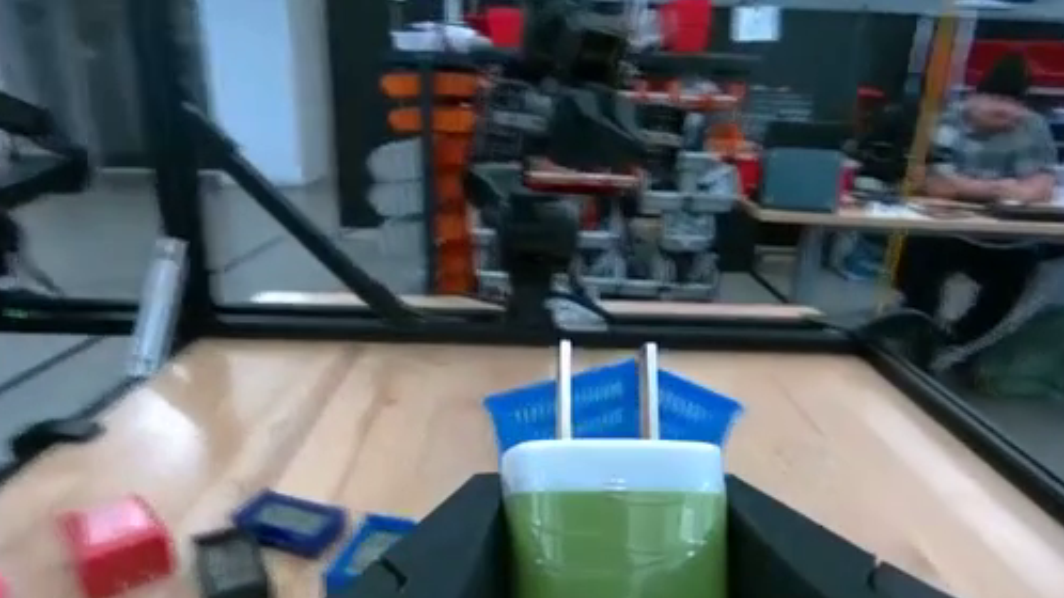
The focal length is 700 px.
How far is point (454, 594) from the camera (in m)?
0.068
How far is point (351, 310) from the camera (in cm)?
77.7
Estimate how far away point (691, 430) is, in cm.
48.5
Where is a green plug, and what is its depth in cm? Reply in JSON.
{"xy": [614, 594], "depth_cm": 8.4}
